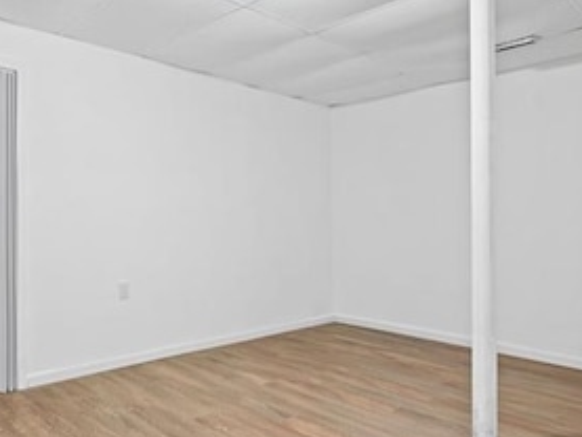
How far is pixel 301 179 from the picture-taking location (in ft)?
16.8

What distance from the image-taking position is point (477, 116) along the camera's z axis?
2525mm

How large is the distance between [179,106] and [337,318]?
108 inches

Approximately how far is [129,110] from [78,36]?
606 millimetres

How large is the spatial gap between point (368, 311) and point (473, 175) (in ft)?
9.32

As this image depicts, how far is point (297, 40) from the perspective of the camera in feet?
11.5

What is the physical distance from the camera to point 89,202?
3.38m

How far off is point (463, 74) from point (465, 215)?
1160mm

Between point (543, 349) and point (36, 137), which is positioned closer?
point (36, 137)

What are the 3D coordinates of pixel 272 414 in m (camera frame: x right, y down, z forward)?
(-0.13, 1.08, 2.78)

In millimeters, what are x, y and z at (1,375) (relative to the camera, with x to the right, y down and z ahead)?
(-1838, 986, 2967)

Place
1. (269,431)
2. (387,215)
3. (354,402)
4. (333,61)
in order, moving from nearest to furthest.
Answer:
(269,431) → (354,402) → (333,61) → (387,215)

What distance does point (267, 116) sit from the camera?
4786 millimetres

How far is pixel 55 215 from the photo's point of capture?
319 centimetres

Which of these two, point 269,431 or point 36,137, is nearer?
point 269,431

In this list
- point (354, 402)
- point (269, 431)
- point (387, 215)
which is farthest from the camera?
point (387, 215)

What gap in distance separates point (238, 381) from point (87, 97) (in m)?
2.19

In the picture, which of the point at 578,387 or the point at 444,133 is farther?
the point at 444,133

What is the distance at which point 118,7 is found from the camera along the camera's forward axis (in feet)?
9.30

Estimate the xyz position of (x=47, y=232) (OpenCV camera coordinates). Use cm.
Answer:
(-162, 9, 314)

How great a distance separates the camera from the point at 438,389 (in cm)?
332

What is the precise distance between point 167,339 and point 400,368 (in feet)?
5.75

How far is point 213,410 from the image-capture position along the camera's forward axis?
2799 millimetres
